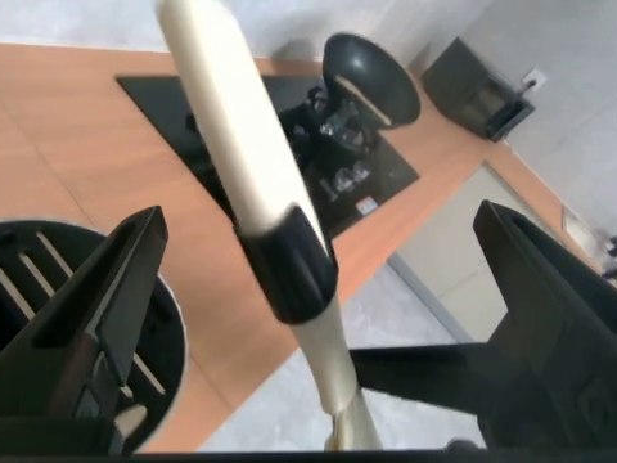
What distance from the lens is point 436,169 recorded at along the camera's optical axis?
126.4cm

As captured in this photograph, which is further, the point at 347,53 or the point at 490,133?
the point at 490,133

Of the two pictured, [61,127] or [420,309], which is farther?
[420,309]

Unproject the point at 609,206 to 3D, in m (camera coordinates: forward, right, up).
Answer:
(1.811, 1.276, 0.106)

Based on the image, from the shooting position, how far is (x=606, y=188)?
1.797 metres

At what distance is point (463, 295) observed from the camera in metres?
2.065

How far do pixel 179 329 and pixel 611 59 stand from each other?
6.629ft

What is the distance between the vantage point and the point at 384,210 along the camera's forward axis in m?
0.911

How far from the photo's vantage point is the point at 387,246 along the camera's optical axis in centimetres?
83.5

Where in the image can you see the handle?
(235, 142)

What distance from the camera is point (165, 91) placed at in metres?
0.721

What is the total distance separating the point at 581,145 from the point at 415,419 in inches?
52.94

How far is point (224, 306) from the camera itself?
0.524 meters

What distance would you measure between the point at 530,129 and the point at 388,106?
3.628 feet

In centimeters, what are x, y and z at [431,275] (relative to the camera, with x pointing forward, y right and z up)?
(207.8, 59.8, -21.7)

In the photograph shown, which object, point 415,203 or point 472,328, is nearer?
point 415,203

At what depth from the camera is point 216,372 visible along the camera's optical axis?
1.518 ft

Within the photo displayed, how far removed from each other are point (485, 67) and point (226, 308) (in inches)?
58.74
